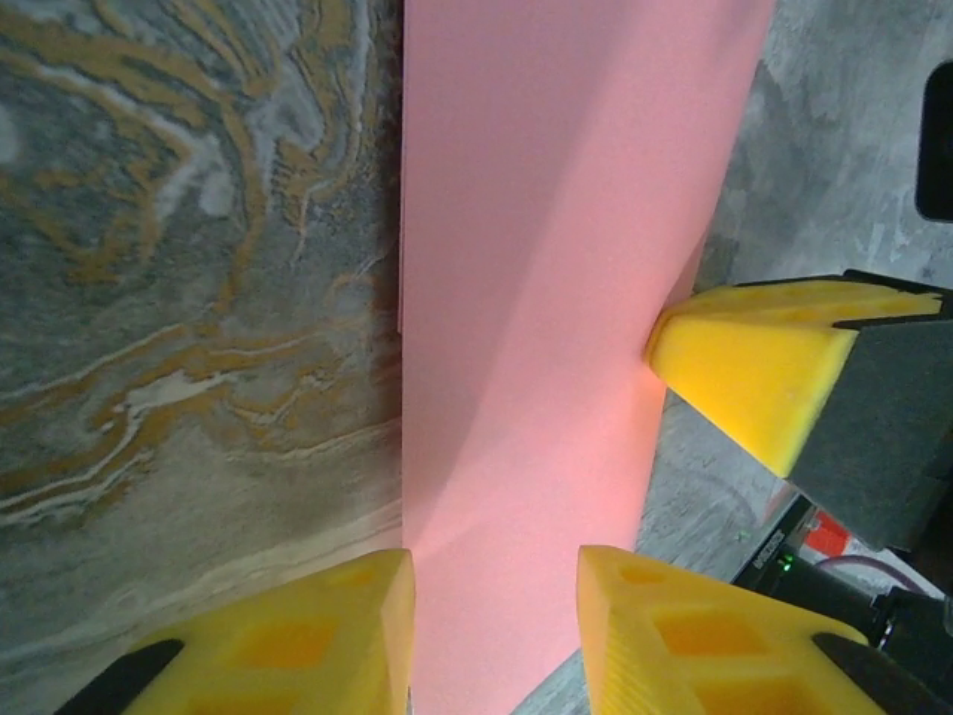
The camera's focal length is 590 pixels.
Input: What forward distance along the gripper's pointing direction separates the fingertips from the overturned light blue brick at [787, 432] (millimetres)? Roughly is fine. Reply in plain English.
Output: I'd need a view that shows the overturned light blue brick, and this one doesn't.
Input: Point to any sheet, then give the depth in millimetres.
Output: [551, 268], 105 mm
